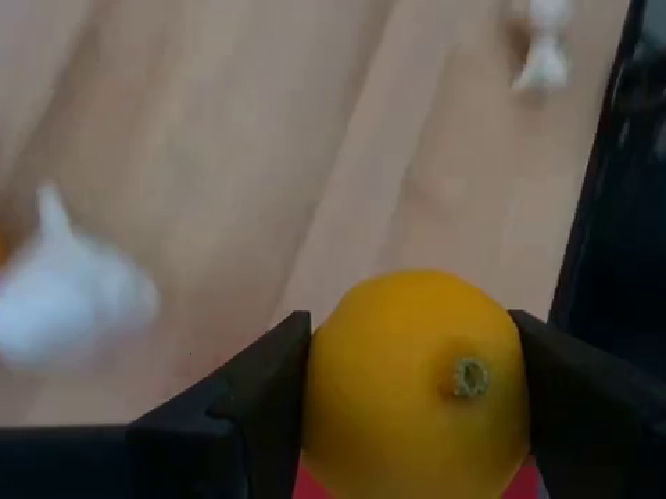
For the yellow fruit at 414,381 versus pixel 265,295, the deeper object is pixel 265,295.
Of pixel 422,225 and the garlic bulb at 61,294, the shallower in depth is the garlic bulb at 61,294.
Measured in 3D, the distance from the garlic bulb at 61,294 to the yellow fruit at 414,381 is 147 millimetres.
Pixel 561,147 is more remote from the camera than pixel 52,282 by 159 millimetres.
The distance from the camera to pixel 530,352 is 83 millimetres.
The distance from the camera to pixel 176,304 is 235 millimetres.
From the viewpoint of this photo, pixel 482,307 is 88 millimetres away.
